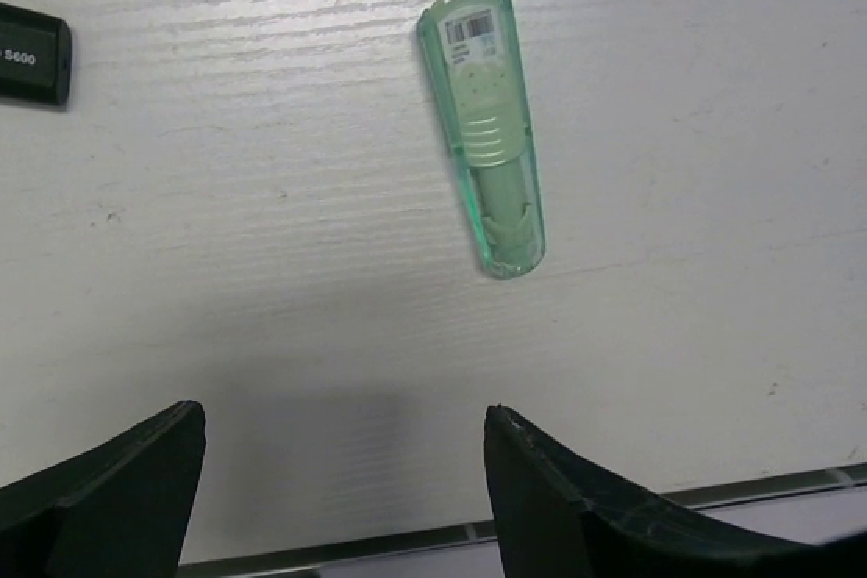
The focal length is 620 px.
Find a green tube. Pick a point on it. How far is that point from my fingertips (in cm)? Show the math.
Where the fingertips would meet: at (340, 417), depth ≈ 14.9 cm
Green tube: at (492, 138), depth ≈ 18.4 cm
Ahead = object depth - fingertip depth = 18.4 - 14.9 = 3.5 cm
Right of the fingertips ≈ 4.4 cm
Down from the fingertips ≈ -8.0 cm
Total distance = √(ahead² + right² + down²) = √(3.5² + 4.4² + (-8.0)²) = 9.8 cm
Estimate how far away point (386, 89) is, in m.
0.188
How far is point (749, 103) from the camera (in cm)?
19.4
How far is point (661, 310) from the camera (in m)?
0.215
